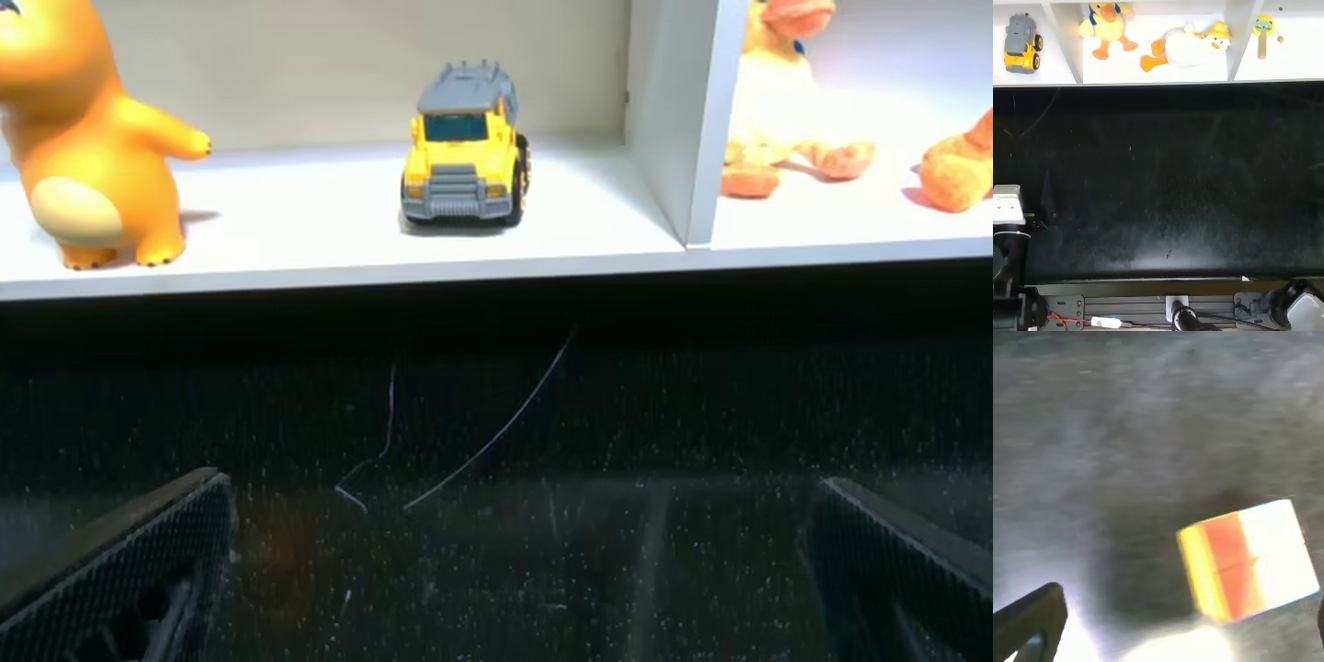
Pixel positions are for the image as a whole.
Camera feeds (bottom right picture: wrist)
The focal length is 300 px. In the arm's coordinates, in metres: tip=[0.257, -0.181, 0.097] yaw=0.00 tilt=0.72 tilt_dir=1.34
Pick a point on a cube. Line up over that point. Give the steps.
Cube: at (1248, 560)
Spot straight below the gripper: (1164, 577)
Error right in the picture ≈ 0.037 m
Error up in the picture ≈ 0.011 m
Picture right, in the arm's axes = (cos(yaw), sin(yaw)) = (cos(0.00), sin(0.00)) = (1.000, 0.000)
Picture up, in the arm's axes = (-sin(yaw), cos(yaw)) = (0.000, 1.000)
Move = error right · picture right + error up · picture up = 0.037 · (1.000, 0.000) + 0.011 · (0.000, 1.000) = (0.037, 0.011) m
Target = tip + move = (0.257, -0.181) + (0.037, 0.011) = (0.294, -0.170) m
Length of the move = √(0.037² + 0.011²) = 0.039 m
Already lined up (within 0.02 m)? 0.039 ≥ 0.02, so no
